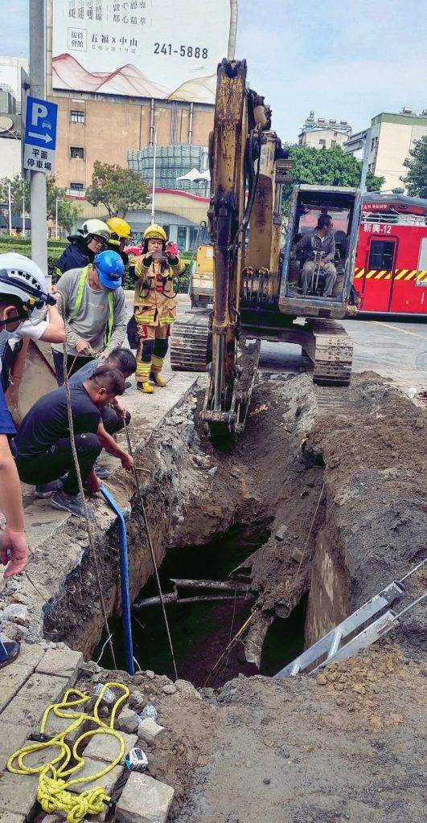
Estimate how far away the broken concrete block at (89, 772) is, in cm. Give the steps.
Opposite edges: (73, 775), (121, 775)
Physical size ≈ 18.3 cm
Size in the image = 121 − 73 = 48 px
Focal length ≈ 650 px
Depth = focal length × physical size / size in the image = 650 × 18.3 / 48 = 247.8 cm
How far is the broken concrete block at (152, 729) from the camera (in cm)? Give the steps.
Opposite edges: (156, 721), (141, 740)
Physical size ≈ 10.2 cm
Size in the image = √((156 − 141)² + (740 − 721)²) = 24 px
Depth = focal length × physical size / size in the image = 650 × 10.2 / 24 = 276.2 cm
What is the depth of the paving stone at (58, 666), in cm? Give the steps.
Opposite edges: (41, 659), (80, 666)
Physical size ≈ 18.9 cm
Size in the image = √((80 − 41)² + (666 − 659)²) = 40 px
Depth = focal length × physical size / size in the image = 650 × 18.9 / 40 = 307.1 cm
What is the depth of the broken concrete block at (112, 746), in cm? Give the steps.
Opposite edges: (84, 749), (135, 746)
Physical size ≈ 20.6 cm
Size in the image = √((135 − 84)² + (749 − 746)²) = 51 px
Depth = focal length × physical size / size in the image = 650 × 20.6 / 51 = 262.5 cm
